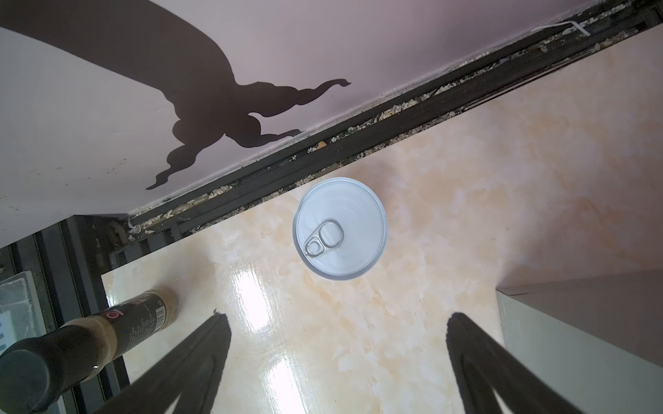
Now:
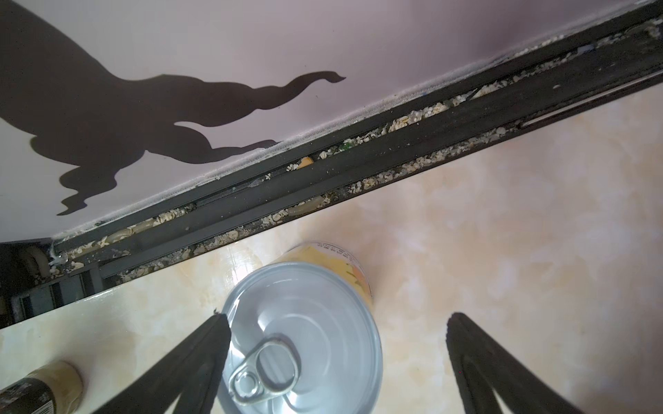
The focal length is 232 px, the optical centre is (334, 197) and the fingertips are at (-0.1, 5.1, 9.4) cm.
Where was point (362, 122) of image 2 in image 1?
[360, 114]
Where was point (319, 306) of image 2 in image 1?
[351, 201]
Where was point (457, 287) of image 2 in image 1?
[429, 209]
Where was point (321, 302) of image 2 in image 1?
[352, 199]
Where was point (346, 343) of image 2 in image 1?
[367, 218]
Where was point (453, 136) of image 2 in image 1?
[422, 118]
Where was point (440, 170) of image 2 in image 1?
[414, 137]
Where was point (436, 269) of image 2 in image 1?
[416, 199]
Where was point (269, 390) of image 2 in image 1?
[327, 248]
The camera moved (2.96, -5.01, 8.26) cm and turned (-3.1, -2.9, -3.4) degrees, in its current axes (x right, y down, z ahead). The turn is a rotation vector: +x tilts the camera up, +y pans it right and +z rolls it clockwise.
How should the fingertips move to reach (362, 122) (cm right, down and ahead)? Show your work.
Same point in image 1: (360, 114)
Lens distortion: small, but non-square pixels can throw off triangulation
Depth ~ 21.0 cm
Right of the camera ~ 2.5 cm
Down from the camera ~ -6.3 cm
From the fingertips = (right, down, depth) - fingertips = (2.5, -6.3, 21.0) - (-0.1, 5.1, 9.4) = (2.6, -11.4, 11.6) cm
If I closed now, would that point be between the fingertips? no
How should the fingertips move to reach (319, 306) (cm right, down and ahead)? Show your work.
Same point in image 1: (351, 201)
Lens distortion: small
Corrected for the turn = (351, 201) rotated by (3.1, 2.9, 3.4) degrees = (363, 190)
Disparity in y = 190 - 306 = -116 px
Pixels from centre = 190 - 197 = -7 px
Depth = (focal length * move down - pixels from centre * move ahead) / disparity = (232 * (-5.01) - (-7) * 8.26) / (-116) = (-1162.32 - (-57.82)) / (-116) = -1104.5 / (-116) = 9.5 cm
Right of the camera ~ -0.6 cm
Down from the camera ~ 4.2 cm
From the fingertips = (right, down, depth) - fingertips = (-0.6, 4.2, 9.5) - (-0.1, 5.1, 9.4) = (-0.5, -0.9, 0.1) cm
If I closed now, would that point be between the fingertips? yes
